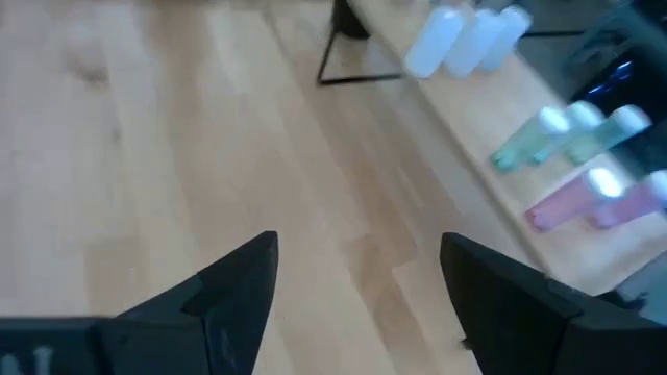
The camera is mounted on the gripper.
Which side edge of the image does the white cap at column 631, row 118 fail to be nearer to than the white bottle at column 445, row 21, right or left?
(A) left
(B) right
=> (A)
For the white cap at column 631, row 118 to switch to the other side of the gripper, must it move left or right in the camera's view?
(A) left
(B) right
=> (A)
